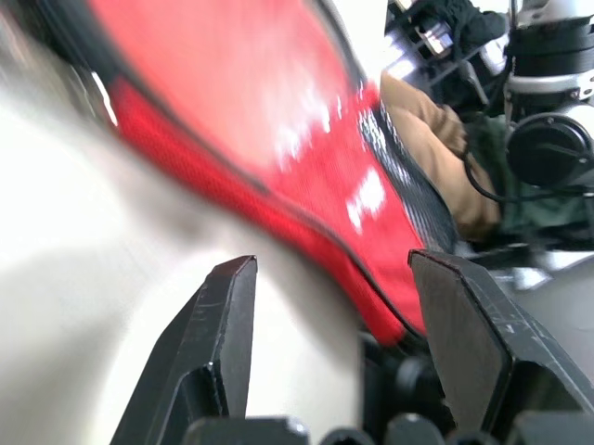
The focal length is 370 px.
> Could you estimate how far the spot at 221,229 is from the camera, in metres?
Approximately 0.140 metres.
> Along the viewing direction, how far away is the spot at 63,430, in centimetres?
Depth: 8.8 centimetres.
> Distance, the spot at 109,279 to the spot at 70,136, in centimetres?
Best guess: 4.5 centimetres.
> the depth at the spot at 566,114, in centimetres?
I'd estimate 26.6 centimetres.
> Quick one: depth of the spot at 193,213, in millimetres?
Somewhere near 133 millimetres.
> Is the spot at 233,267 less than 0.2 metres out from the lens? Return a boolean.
true
